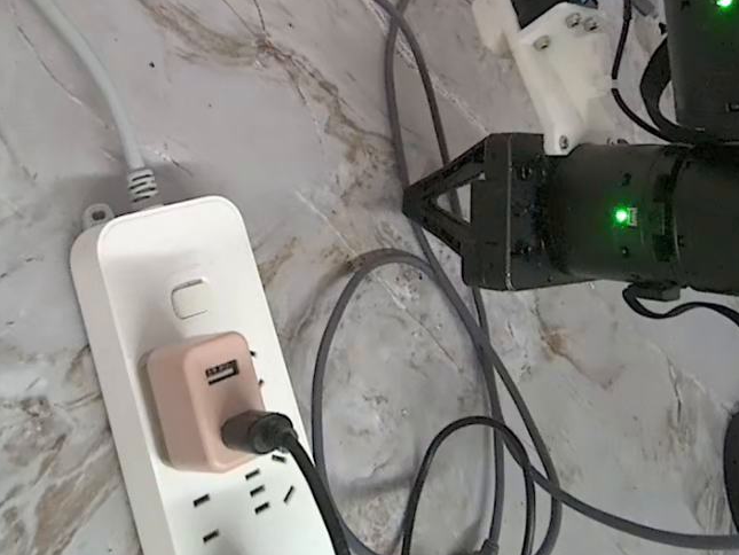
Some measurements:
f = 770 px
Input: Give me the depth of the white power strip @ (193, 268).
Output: 31.6 centimetres
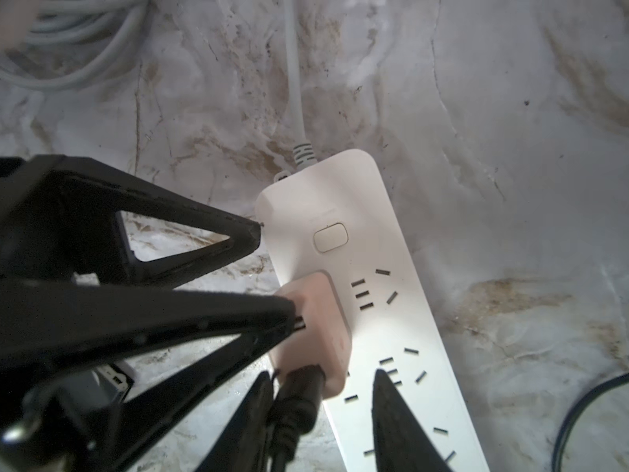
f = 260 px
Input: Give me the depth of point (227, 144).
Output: 18.2 centimetres
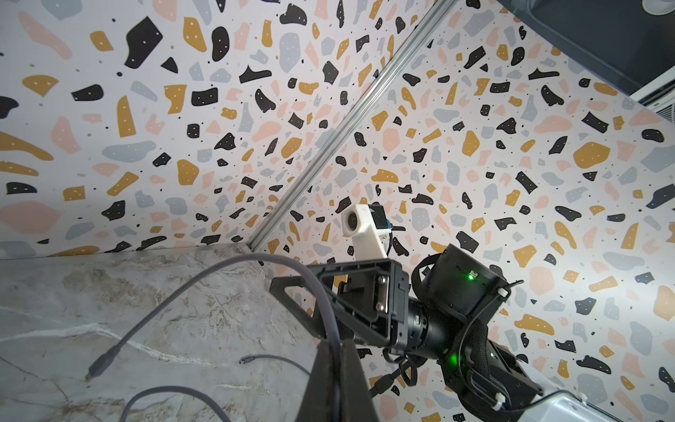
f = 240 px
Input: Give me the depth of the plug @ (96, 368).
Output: 30.4 centimetres
